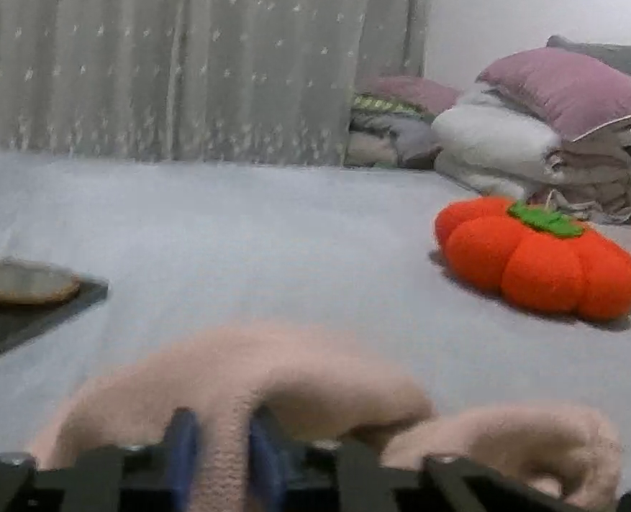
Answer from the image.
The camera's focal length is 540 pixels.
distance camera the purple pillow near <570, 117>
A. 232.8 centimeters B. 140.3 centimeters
B.

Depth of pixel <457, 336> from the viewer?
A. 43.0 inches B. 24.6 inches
B.

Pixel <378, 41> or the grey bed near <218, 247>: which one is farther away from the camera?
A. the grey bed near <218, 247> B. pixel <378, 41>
B.

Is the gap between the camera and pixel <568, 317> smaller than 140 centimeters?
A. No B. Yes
B.

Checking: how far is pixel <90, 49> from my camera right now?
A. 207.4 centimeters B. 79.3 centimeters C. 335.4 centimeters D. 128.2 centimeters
A.

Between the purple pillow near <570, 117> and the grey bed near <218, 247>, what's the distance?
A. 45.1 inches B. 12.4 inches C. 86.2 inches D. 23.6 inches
A.

